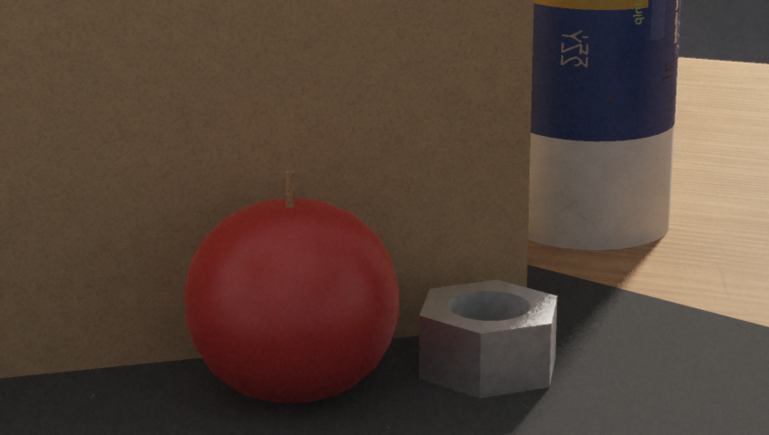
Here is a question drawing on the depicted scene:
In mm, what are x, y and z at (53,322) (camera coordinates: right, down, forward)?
(-98, 31, 549)

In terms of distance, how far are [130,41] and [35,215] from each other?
5.8 centimetres

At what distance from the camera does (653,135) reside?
0.65m

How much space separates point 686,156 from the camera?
769mm

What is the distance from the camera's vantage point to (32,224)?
1.767 ft

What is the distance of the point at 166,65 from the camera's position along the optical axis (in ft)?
1.75

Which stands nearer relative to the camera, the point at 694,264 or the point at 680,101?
the point at 694,264

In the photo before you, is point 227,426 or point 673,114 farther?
point 673,114

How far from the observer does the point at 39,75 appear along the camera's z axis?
52.6 centimetres

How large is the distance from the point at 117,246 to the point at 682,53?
4.937 ft

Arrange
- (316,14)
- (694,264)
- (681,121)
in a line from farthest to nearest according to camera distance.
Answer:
(681,121) → (694,264) → (316,14)

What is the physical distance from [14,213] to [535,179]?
7.99 inches

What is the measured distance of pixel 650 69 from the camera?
644 mm

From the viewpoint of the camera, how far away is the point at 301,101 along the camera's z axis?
548mm

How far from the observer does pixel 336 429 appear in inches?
20.34

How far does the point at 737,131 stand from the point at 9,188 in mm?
376

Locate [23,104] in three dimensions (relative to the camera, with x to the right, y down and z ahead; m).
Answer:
(-0.102, -0.032, 0.527)
